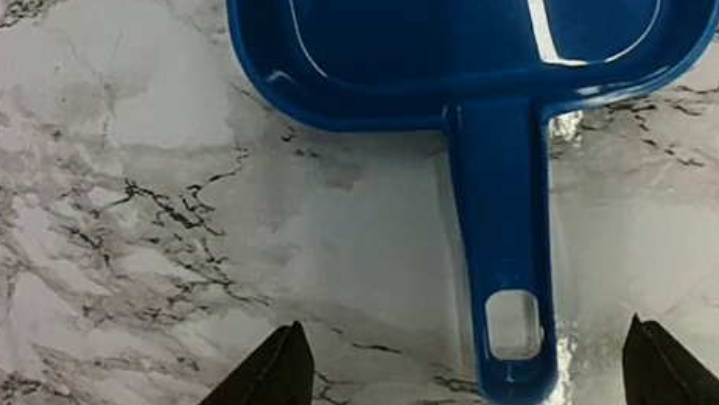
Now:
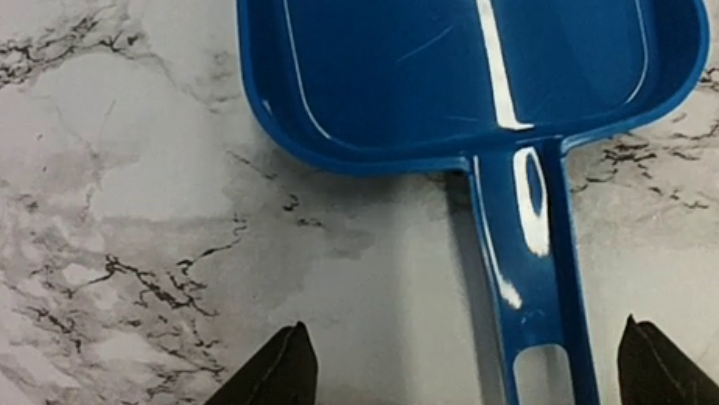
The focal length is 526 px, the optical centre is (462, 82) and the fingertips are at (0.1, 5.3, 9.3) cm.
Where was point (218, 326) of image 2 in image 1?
[226, 244]
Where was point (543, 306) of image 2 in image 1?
[517, 255]
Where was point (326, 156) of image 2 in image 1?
[310, 110]
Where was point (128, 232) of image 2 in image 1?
[142, 159]
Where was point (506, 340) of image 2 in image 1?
[480, 282]
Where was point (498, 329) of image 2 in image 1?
[472, 273]
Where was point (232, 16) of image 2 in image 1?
out of view
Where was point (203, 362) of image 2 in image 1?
[214, 275]
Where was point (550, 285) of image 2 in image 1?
[525, 238]
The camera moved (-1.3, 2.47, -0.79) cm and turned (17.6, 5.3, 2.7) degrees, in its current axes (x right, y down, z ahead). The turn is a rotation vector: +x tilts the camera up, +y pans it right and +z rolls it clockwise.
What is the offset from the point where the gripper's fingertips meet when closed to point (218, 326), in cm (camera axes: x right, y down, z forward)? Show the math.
In image 1: (226, 244)
Lens distortion: too large to triangulate
Estimated depth ≈ 11.6 cm
Right of the camera ≈ -6.3 cm
Down from the camera ≈ 6.3 cm
Offset = (right, down, depth) − fingertips = (-6.3, 6.3, 11.6) − (0.1, 5.3, 9.3) = (-6.4, 1.0, 2.3) cm
Between the fingers? no
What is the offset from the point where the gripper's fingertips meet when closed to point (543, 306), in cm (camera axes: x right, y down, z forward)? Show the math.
In image 1: (517, 255)
Lens distortion: noticeable, but triangulation still works here
Without the rotation = (517, 255) rotated by (-17.6, -5.3, -2.7) degrees = (487, 457)
Disparity in y = 457 − 306 = 151 px
Pixels from centre = 457 − 82 = 375 px
Depth = (focal length × move down − pixels from centre × move ahead) ÷ disparity = (526 × 2.47 − 375 × (-0.79)) ÷ 151 = (1299.22 − (-296.25)) ÷ 151 = 1595.47 ÷ 151 = 10.6 cm
Right of the camera ≈ 1.8 cm
Down from the camera ≈ 4.8 cm
Offset = (right, down, depth) − fingertips = (1.8, 4.8, 10.6) − (0.1, 5.3, 9.3) = (1.7, -0.5, 1.3) cm
Between the fingers? maybe
